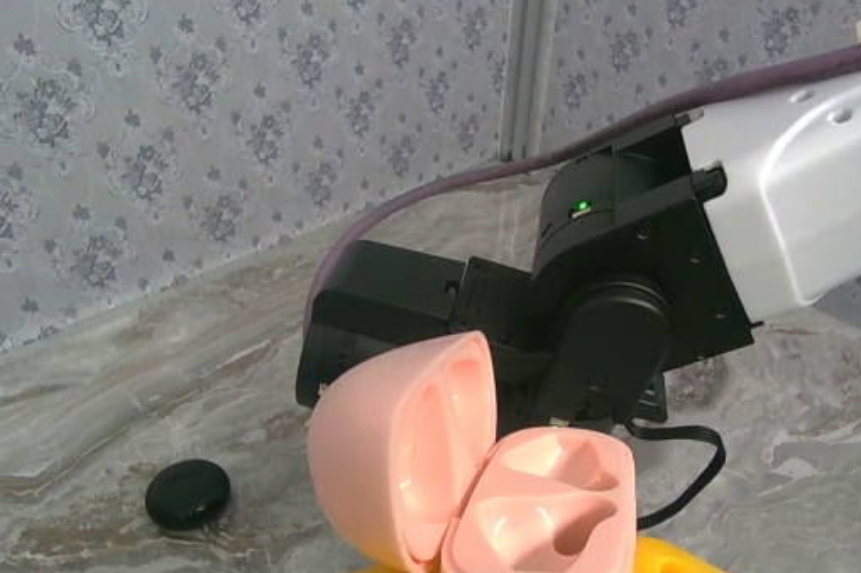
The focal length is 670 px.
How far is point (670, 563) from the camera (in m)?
0.08
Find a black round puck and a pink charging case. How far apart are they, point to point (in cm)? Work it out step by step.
Black round puck: pixel (188, 494), depth ≈ 41.0 cm
Pink charging case: pixel (526, 516), depth ≈ 7.6 cm
Gap across the image ≈ 21.7 cm
Depth gap = 41.0 − 7.6 = 33.4 cm
Distance = √(gap across the image² + depth gap²) = √(21.7² + 33.4²) = 39.8 cm
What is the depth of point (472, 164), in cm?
91.2
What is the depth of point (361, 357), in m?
0.25
